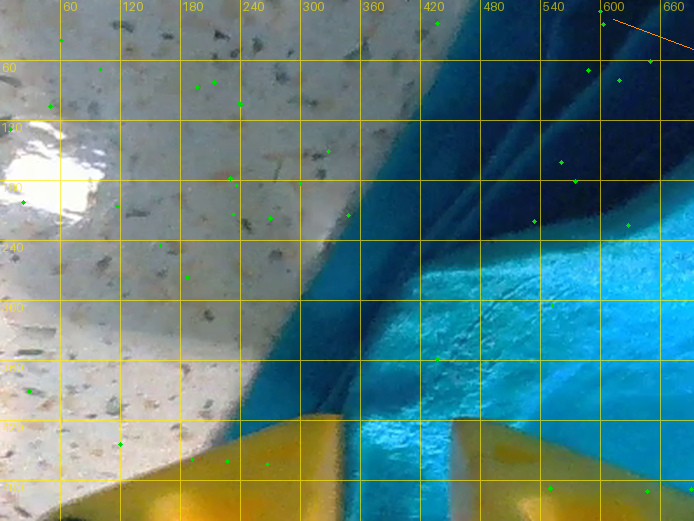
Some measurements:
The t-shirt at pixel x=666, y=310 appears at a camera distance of 94 mm.
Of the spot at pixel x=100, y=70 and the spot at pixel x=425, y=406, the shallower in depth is the spot at pixel x=100, y=70.
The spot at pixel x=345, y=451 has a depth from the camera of 103 mm.
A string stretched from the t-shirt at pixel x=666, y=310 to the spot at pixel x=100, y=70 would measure 80 mm.
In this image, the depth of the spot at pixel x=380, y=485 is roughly 108 mm.
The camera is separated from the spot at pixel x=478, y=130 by 82 mm.
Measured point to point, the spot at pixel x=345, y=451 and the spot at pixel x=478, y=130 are 51 mm apart.
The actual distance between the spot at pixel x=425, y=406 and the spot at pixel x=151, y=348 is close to 41 mm.
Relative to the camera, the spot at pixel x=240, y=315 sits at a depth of 99 mm.
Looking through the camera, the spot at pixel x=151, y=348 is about 101 mm away.
